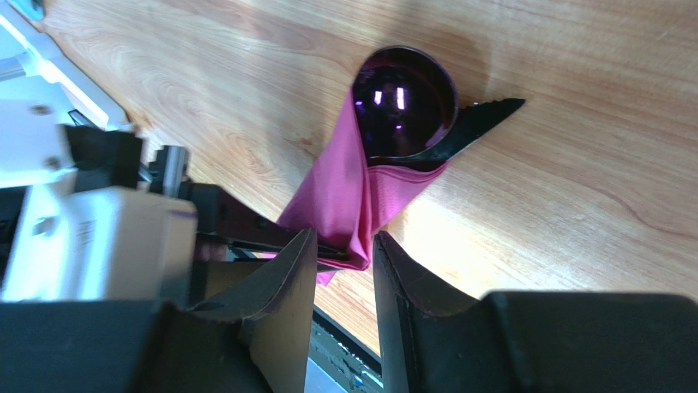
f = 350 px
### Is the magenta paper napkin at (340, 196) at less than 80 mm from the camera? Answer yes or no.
No

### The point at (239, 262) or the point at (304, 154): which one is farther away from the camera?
The point at (304, 154)

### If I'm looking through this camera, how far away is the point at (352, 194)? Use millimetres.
179 mm

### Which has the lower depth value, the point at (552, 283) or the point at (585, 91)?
The point at (585, 91)

